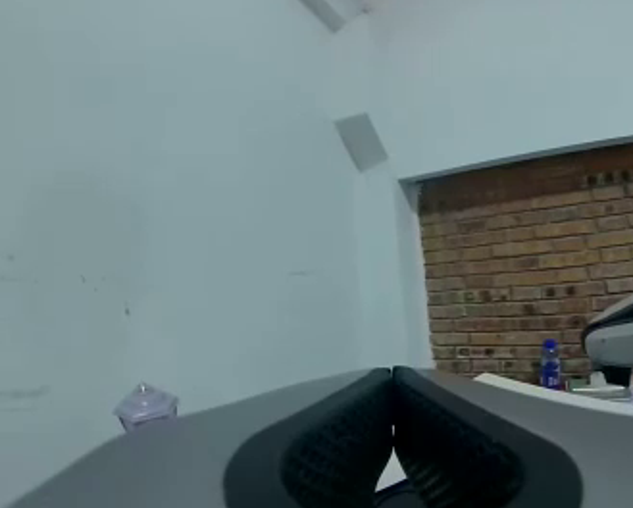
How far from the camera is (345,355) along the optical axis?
3.611 ft

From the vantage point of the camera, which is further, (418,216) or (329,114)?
(418,216)

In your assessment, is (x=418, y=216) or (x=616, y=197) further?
(x=418, y=216)

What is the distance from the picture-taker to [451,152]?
1.088 m

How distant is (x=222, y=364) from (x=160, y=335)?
17.2 cm

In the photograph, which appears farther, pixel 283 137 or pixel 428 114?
pixel 428 114

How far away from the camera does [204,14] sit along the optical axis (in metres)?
0.697

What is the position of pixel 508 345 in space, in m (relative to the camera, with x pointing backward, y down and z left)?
(-1.081, 0.431, -0.827)

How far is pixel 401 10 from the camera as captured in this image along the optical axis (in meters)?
1.210

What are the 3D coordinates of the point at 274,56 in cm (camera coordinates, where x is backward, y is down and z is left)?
(-91.0, -68.0, 17.8)

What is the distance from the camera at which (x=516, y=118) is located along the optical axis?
2.983 ft

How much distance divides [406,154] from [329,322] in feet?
2.604

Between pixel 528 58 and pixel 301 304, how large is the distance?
4.439 ft

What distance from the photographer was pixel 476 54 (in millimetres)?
989

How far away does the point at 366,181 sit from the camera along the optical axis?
126.6cm

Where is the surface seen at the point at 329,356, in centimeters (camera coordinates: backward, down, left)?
(-103.4, 37.0, -3.9)

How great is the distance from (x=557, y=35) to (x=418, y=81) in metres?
0.678

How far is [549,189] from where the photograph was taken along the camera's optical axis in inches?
37.46

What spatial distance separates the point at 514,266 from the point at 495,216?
242 millimetres

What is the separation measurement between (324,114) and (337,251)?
1.836 feet

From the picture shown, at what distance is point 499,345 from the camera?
3.640 feet
